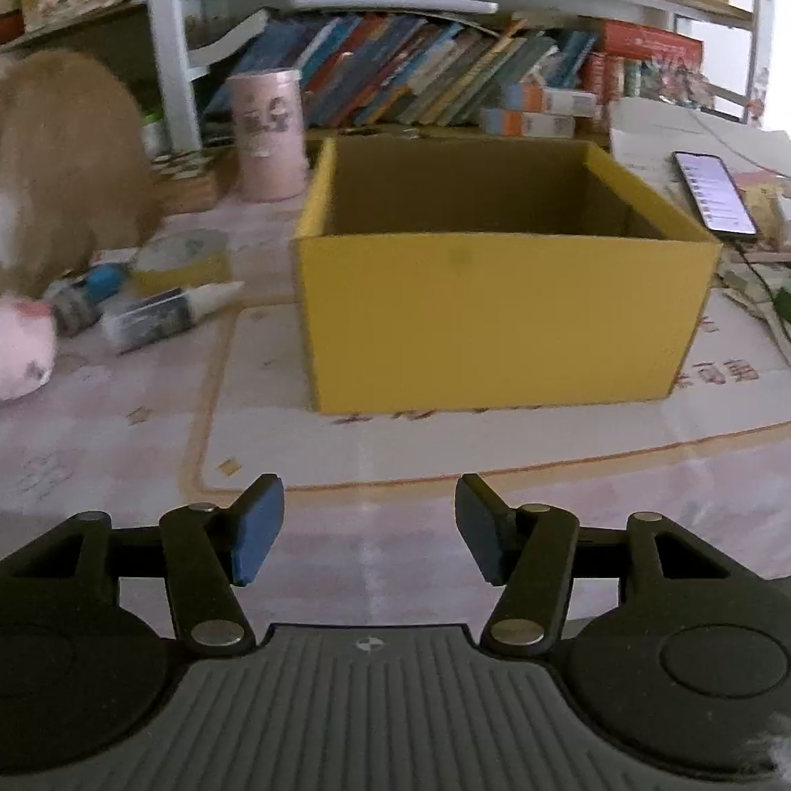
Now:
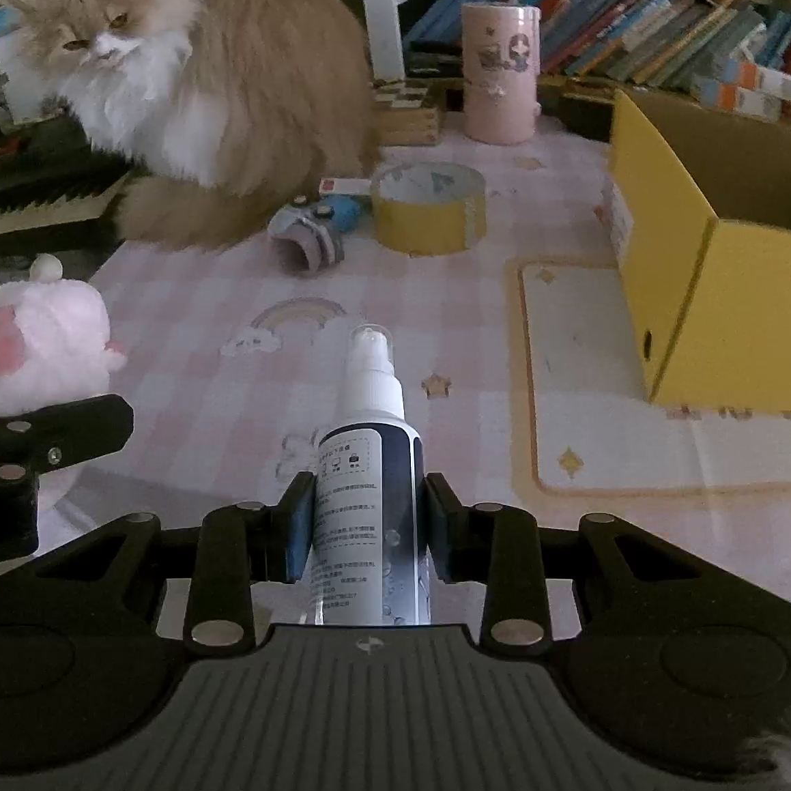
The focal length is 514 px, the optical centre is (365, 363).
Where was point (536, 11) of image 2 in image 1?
[295, 73]
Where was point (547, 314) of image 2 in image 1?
[246, 348]
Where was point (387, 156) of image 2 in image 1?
[167, 224]
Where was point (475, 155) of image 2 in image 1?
[241, 215]
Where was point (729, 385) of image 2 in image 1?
[389, 387]
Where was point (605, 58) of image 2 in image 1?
[393, 104]
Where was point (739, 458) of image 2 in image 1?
[405, 454]
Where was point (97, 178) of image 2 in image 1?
out of view
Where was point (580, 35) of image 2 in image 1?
[365, 87]
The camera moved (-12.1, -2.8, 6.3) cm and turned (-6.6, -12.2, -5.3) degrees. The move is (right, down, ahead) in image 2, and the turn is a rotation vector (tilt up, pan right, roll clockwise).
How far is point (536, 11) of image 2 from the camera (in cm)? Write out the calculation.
Same point in image 1: (295, 73)
Lens distortion: too large to triangulate
Depth by eye ≈ 42.7 cm
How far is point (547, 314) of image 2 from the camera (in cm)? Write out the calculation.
Same point in image 1: (246, 348)
Lens distortion: too large to triangulate
Depth by eye ≈ 31.5 cm
